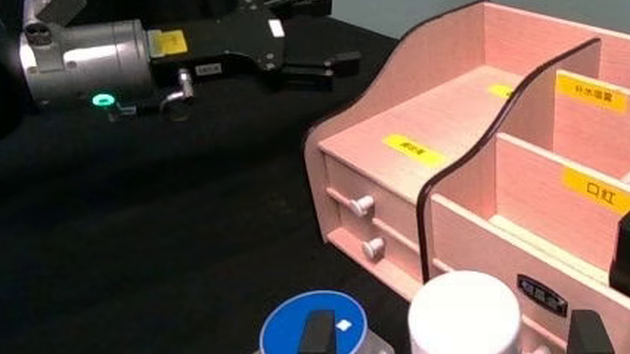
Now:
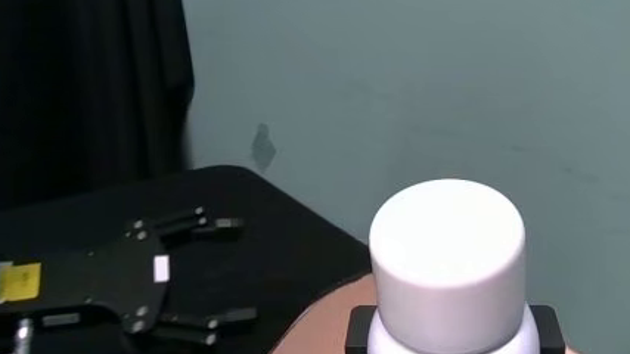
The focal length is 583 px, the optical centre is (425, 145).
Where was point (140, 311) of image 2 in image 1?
[269, 56]
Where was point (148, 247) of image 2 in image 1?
[261, 14]
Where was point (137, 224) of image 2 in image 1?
[248, 0]
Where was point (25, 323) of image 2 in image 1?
[183, 71]
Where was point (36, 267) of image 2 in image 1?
[179, 33]
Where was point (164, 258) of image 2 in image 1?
[277, 21]
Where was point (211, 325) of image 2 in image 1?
[327, 64]
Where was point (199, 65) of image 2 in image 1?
out of view
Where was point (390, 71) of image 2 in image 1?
out of view
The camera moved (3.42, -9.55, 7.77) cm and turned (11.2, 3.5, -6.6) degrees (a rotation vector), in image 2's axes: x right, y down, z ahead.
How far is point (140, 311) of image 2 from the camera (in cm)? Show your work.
Match in image 1: (269, 56)
Lens distortion: small
Without the rotation = (269, 56) rotated by (-11.2, -3.5, 6.6) degrees = (237, 150)
Parallax in y = 150 - 311 = -161 px
Pixels from centre = 150 - 145 = 5 px
Depth = (focal length * move down - pixels from centre * move ahead) / parallax = (583 * (-9.55) - 5 * 7.77) / (-161) = (-5567.65 - 38.85) / (-161) = -5606.5 / (-161) = 34.8 cm
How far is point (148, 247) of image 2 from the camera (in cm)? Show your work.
Match in image 1: (261, 14)
Lens distortion: small
Without the rotation = (261, 14) rotated by (-11.2, -3.5, 6.6) degrees = (237, 109)
Parallax in y = 109 - 247 = -138 px
Pixels from centre = 109 - 145 = -36 px
Depth = (focal length * move down - pixels from centre * move ahead) / parallax = (583 * (-9.55) - (-36) * 7.77) / (-138) = (-5567.65 - (-279.72)) / (-138) = -5287.93 / (-138) = 38.3 cm
